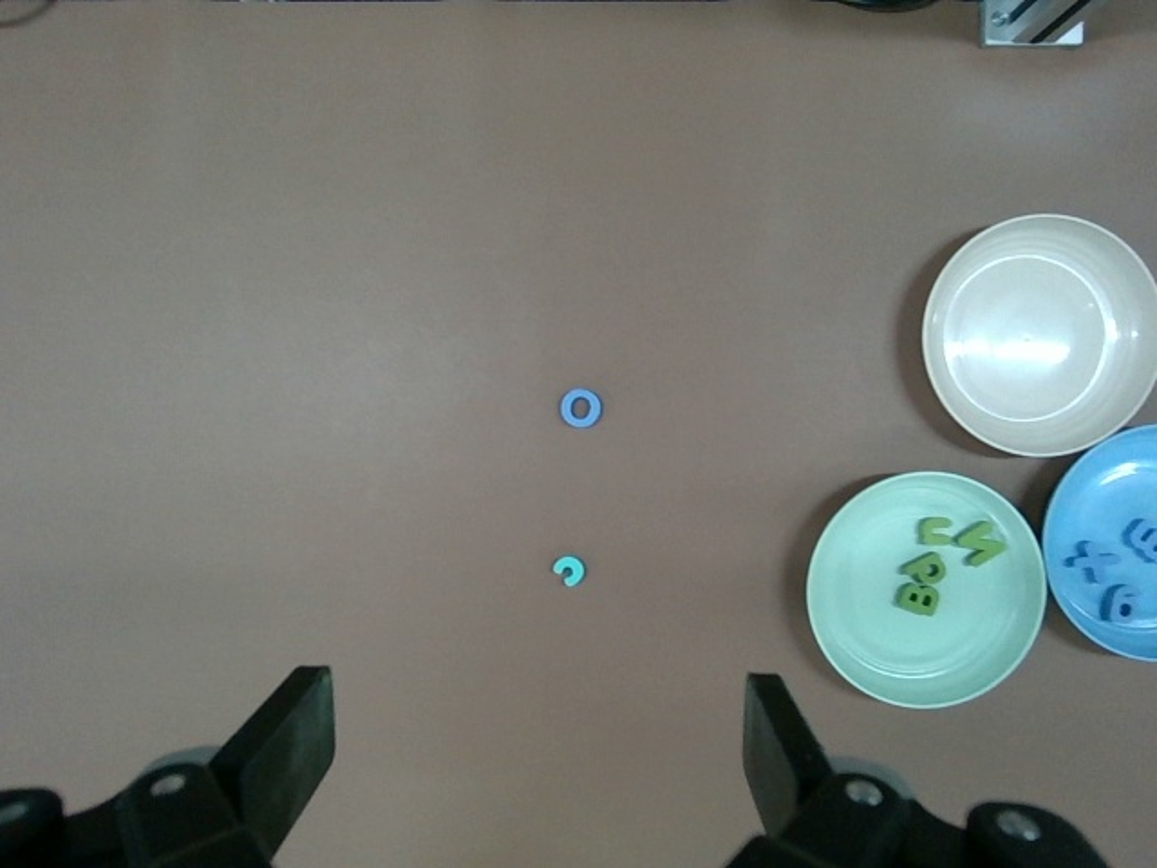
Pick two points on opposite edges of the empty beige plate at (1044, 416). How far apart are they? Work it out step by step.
Real size ≈ 20.0 cm
Opposite edges: (1039, 214), (1039, 456)
Apparent size = 456 − 214 = 242 px
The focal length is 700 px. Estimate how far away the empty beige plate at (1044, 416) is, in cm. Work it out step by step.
Depth = focal length × real size / apparent size = 700 × 20.0 / 242 = 57.9 cm
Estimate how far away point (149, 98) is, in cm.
59.5
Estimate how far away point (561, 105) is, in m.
0.591
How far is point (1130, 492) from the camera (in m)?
0.595
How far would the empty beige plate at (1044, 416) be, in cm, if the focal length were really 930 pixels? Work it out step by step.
Depth = focal length × real size / apparent size = 930 × 20.0 / 242 = 76.9 cm
